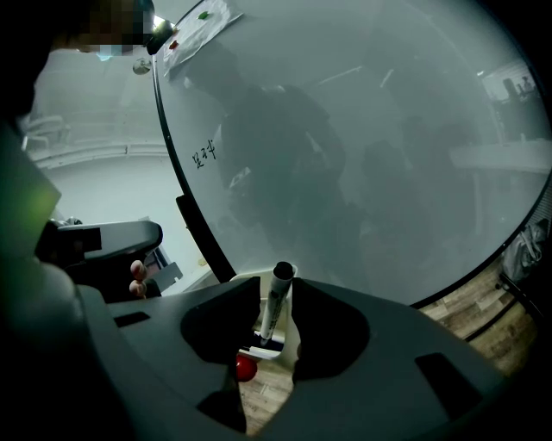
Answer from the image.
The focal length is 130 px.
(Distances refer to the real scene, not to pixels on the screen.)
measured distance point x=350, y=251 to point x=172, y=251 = 91 in.
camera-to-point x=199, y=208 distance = 8 in.
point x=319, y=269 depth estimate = 6 in.
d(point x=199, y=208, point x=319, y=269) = 8 in.
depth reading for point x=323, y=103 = 4 in.
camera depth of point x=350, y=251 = 5 in.
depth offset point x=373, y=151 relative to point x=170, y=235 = -63 in.
